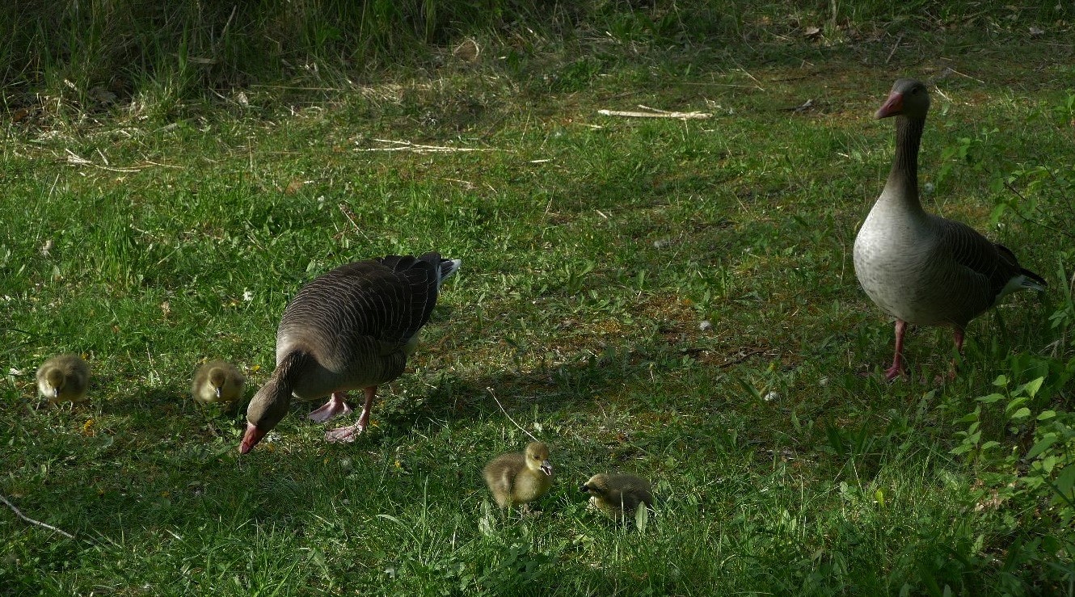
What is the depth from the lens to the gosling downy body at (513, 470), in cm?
871.9
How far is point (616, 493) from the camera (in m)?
8.539
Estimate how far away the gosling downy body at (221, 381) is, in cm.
1059.4
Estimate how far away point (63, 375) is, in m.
10.539
